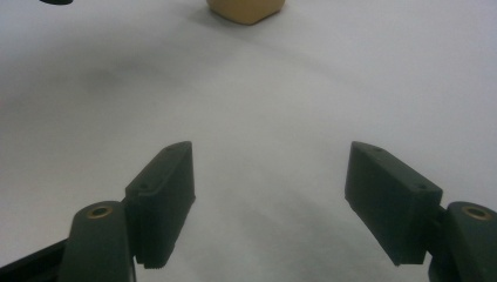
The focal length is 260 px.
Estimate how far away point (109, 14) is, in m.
0.284
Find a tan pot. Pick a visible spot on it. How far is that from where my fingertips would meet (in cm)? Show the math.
Where the fingertips would meet: pixel (268, 155), depth ≈ 11.2 cm
Tan pot: pixel (245, 12), depth ≈ 23.2 cm
Ahead = object depth - fingertip depth = 23.2 - 11.2 = 12.0 cm
Right of the fingertips ≈ -1.1 cm
Down from the fingertips ≈ -12.4 cm
Total distance = sqrt(ahead^2 + right^2 + down^2) = sqrt(12.0^2 + (-1.1)^2 + (-12.4)^2) = 17.3 cm
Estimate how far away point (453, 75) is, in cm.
17.9
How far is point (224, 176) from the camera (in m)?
0.142
